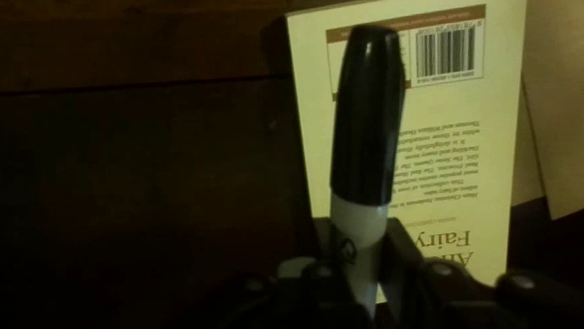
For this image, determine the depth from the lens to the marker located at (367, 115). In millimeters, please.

138

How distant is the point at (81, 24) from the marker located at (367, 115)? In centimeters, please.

21

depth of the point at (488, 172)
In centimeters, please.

31

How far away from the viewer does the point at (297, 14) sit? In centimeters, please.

26

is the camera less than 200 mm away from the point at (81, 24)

no

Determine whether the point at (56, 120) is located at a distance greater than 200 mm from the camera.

yes

